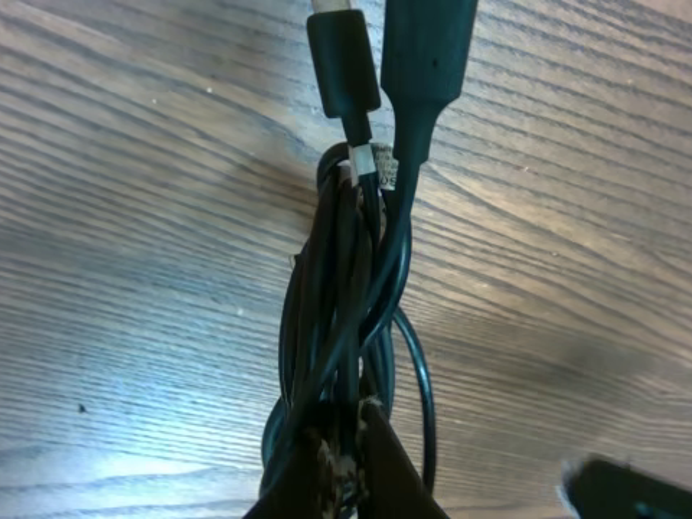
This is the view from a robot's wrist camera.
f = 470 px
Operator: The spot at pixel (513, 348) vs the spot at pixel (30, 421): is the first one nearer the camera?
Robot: No
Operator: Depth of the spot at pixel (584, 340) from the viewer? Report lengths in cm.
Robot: About 24.5 cm
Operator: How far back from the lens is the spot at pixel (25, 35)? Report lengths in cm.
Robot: About 15.2 cm
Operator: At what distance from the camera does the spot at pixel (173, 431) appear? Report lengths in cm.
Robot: About 20.9 cm
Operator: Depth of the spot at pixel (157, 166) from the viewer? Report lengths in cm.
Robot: About 17.3 cm
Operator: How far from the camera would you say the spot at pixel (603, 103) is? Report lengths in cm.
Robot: About 20.4 cm
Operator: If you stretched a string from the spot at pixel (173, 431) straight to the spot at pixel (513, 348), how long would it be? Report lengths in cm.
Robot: About 16.7 cm
